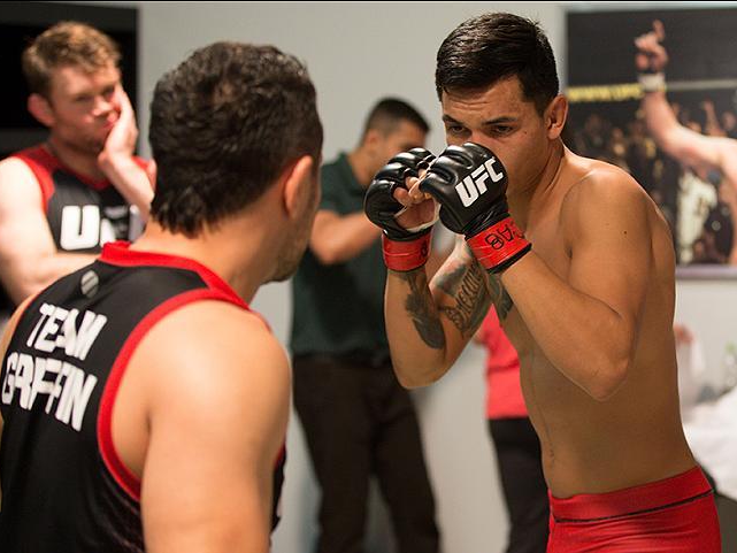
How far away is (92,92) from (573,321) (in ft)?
6.40

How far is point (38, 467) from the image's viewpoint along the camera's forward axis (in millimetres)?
1353

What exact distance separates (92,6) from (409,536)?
213cm

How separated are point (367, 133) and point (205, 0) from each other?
3.11ft

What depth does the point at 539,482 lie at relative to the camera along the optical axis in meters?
3.34

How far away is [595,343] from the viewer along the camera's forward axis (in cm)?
172

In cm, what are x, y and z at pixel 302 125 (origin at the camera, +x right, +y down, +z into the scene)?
(-8, -18, 146)

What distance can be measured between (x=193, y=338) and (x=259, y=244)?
212mm

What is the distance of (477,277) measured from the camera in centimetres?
217

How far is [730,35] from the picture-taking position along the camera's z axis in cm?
367

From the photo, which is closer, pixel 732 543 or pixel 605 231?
pixel 605 231

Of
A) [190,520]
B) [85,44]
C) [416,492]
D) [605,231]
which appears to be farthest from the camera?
[416,492]

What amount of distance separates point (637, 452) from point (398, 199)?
22.5 inches

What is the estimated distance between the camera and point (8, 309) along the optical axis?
4.20 metres

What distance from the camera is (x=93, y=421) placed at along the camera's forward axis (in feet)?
4.24

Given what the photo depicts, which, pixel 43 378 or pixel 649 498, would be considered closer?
pixel 43 378

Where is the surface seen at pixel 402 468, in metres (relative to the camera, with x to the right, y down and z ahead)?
(0.11, 0.63, 3.94)

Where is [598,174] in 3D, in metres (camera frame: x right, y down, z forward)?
(0.37, -0.16, 1.92)

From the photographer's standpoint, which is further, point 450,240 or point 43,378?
point 450,240

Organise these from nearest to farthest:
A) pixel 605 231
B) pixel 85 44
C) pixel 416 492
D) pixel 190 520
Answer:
pixel 190 520 → pixel 605 231 → pixel 85 44 → pixel 416 492

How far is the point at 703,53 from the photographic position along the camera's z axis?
12.2ft

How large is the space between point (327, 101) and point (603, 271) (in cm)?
252

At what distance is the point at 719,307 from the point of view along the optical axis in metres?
3.76
